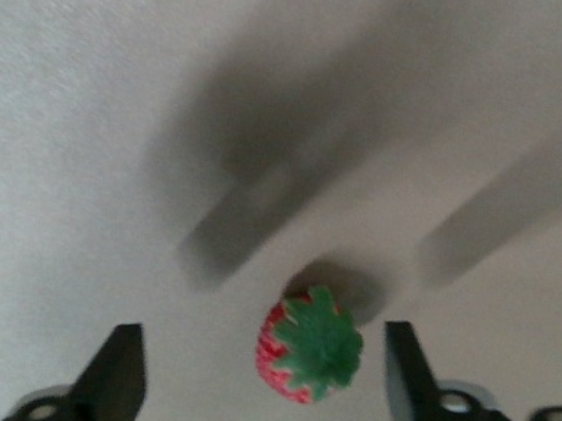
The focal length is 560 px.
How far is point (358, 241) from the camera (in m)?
0.167
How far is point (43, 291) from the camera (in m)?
0.178
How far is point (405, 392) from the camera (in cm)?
12.1
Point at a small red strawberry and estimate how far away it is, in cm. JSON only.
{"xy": [309, 345], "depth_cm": 16.3}
